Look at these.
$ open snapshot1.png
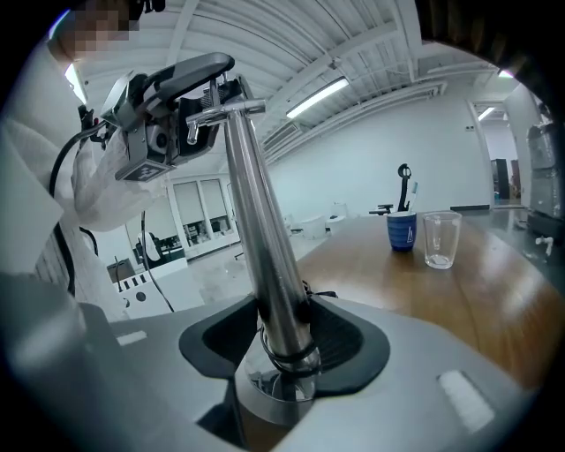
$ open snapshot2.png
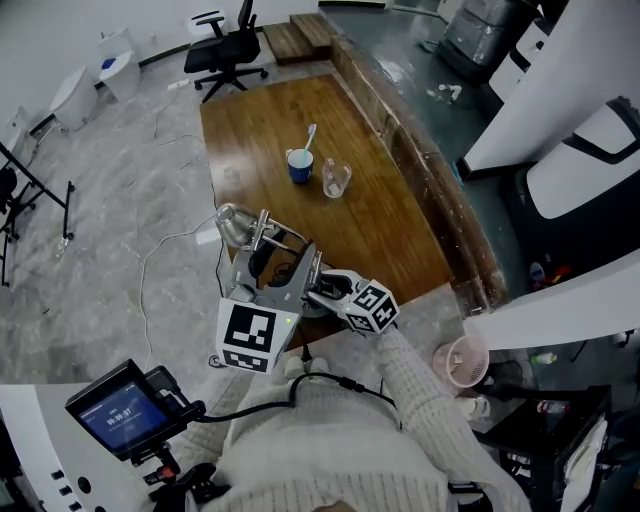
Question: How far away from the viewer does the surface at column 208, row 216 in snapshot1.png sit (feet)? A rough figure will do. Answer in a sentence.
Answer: From the lens, the surface at column 208, row 216 in snapshot1.png is about 13 ft away.

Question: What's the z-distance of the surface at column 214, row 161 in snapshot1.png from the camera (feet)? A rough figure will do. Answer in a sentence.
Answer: The surface at column 214, row 161 in snapshot1.png has a depth from the camera of 11 ft.

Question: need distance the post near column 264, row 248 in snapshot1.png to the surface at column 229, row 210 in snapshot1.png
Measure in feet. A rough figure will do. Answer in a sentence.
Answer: The Euclidean distance from the post near column 264, row 248 in snapshot1.png to the surface at column 229, row 210 in snapshot1.png measures 16 ft.

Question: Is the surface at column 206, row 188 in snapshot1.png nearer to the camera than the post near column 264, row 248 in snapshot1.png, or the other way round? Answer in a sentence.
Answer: Of the two, the post near column 264, row 248 in snapshot1.png and the surface at column 206, row 188 in snapshot1.png, the one nearest the camera is the post near column 264, row 248 in snapshot1.png.

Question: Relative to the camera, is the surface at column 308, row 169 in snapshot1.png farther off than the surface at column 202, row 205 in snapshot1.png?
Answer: Nope

